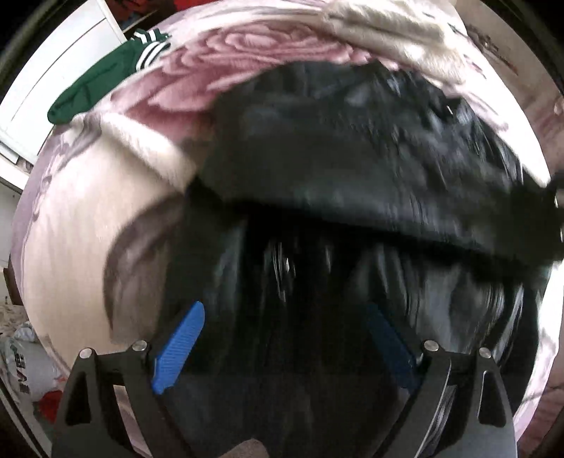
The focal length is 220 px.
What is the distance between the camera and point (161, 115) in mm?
204

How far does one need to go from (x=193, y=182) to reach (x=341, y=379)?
0.183 meters

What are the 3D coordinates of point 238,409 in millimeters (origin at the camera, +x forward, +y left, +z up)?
(106, 28, -111)

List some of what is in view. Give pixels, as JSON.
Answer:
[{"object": "black jacket", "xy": [335, 169]}]

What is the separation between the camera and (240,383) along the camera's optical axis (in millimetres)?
114

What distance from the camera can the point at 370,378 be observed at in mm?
108

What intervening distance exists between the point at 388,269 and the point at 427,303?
0.041 metres

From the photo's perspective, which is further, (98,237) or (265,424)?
(98,237)

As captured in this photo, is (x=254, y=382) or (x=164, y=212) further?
(x=164, y=212)

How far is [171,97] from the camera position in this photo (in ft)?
0.698

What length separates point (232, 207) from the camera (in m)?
0.156

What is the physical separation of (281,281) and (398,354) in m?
0.089

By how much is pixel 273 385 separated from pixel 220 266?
0.277 feet

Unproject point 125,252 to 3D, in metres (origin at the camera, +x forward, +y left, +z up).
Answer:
(0.170, 0.151, -0.014)

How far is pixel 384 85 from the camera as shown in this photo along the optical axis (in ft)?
0.625

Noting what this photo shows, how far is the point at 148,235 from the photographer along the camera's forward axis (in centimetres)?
17.1

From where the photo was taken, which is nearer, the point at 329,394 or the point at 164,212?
the point at 329,394

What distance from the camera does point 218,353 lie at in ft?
0.399
